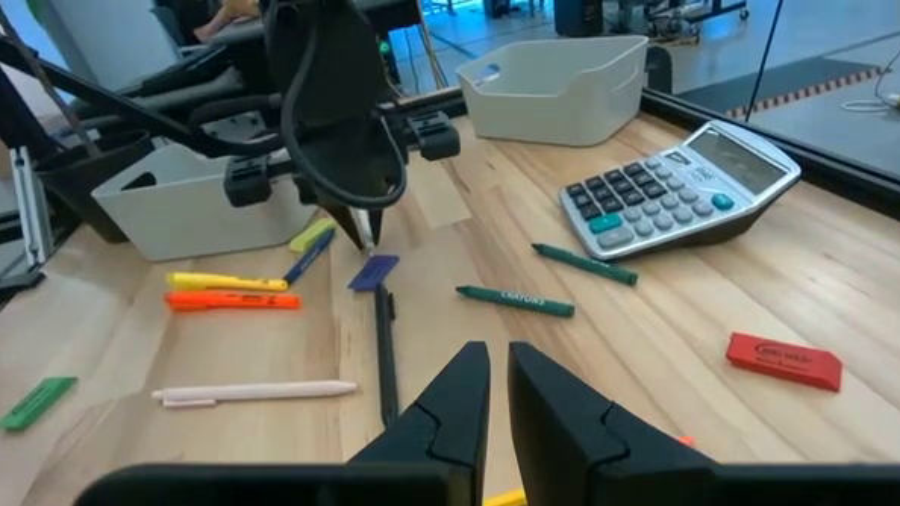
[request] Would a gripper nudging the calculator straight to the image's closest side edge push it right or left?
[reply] Right.
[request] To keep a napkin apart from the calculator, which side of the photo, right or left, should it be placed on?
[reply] Left.
